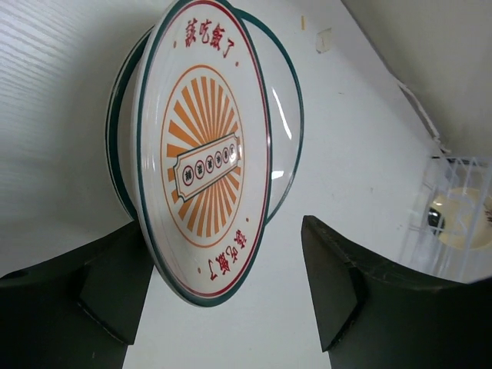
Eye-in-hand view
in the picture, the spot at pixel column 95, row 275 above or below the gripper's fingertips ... below
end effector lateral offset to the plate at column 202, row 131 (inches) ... left: 0.5
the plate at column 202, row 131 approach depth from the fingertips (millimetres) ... 37
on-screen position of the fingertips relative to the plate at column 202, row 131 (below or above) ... below
